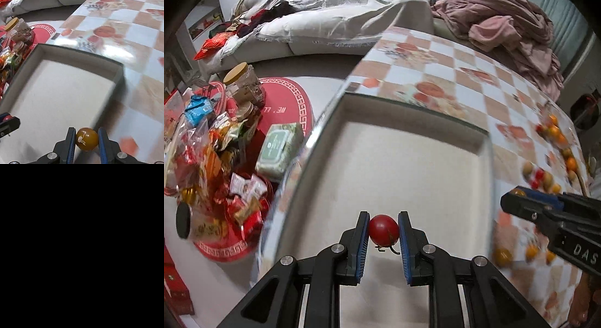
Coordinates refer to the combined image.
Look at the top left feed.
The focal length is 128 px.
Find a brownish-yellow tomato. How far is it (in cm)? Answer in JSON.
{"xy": [87, 138], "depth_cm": 10.9}
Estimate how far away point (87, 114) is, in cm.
20.4
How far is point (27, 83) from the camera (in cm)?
27.4
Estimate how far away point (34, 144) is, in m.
0.212
